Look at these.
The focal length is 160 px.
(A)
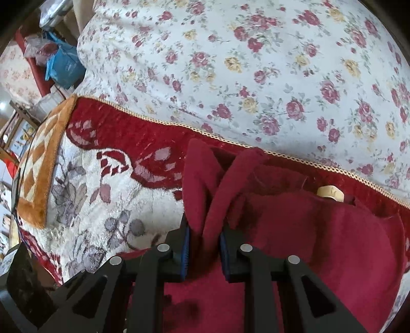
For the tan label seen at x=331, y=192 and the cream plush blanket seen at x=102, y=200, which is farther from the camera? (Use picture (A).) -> cream plush blanket
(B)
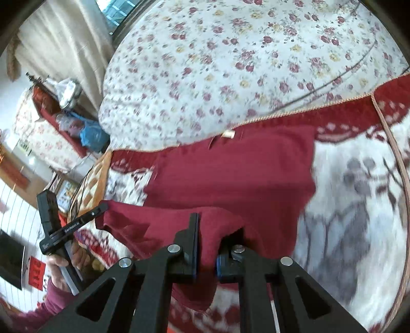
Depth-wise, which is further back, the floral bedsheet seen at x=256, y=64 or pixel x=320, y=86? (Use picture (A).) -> floral bedsheet seen at x=256, y=64
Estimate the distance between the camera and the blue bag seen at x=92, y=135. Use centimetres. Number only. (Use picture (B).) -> 90.6
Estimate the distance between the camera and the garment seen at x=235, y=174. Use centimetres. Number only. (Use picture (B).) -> 26.0
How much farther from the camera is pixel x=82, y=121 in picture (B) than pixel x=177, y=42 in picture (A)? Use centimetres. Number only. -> 65.4
